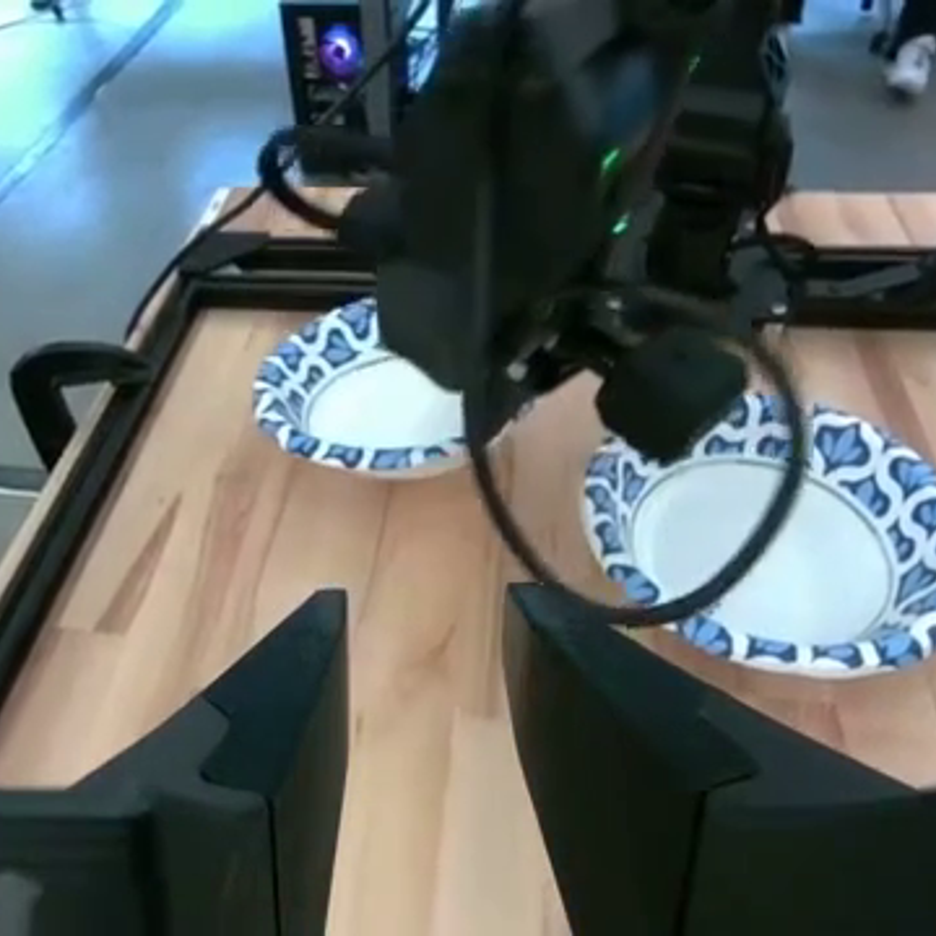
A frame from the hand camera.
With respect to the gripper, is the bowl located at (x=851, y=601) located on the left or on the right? Measured against the claw, the bowl located at (x=851, y=601) lies right.
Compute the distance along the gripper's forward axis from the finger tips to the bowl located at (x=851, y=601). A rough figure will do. Projected onto the approach axis, the distance from the fingertips to the bowl located at (x=851, y=601) comes to 0.27 meters.
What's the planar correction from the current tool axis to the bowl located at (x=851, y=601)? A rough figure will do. To line the gripper up with the bowl located at (x=851, y=601) in its own frame, it should move 0.24 meters to the right and 0.14 meters down.
